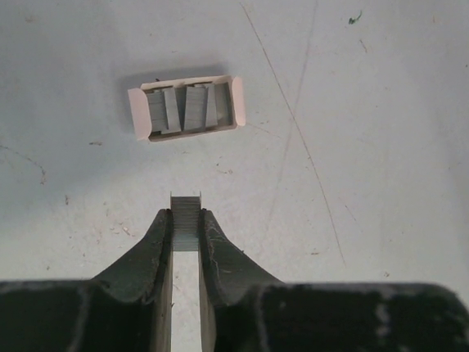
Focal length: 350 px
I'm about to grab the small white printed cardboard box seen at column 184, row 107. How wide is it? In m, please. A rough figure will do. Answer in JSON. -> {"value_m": 0.03}
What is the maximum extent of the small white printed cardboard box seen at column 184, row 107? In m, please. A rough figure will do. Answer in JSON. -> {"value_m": 0.07}
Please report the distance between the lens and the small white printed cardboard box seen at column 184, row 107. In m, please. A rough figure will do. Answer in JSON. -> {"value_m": 0.21}
